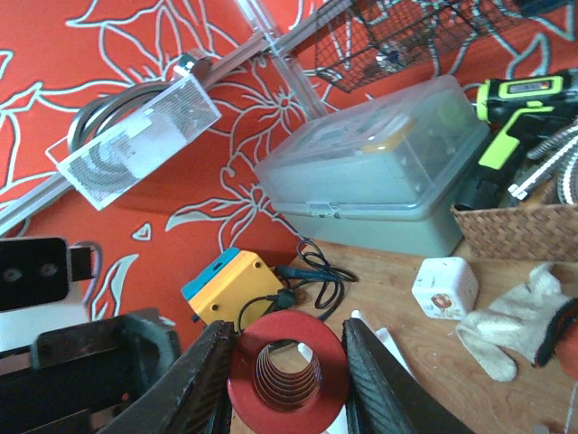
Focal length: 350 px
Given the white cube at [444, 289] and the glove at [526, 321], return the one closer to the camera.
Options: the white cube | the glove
the glove
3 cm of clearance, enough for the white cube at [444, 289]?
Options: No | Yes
No
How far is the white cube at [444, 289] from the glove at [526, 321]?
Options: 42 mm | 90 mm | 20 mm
90 mm
